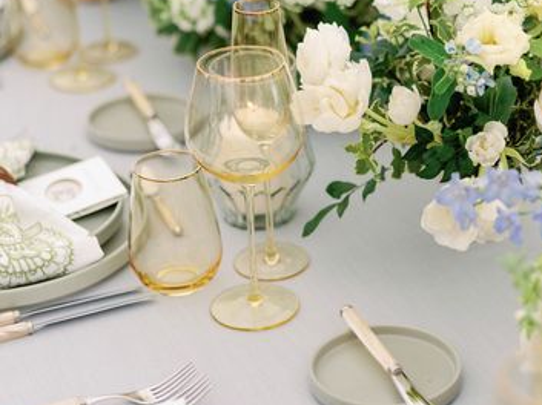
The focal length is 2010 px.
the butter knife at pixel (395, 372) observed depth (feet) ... 5.6
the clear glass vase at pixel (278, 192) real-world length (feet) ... 0.3
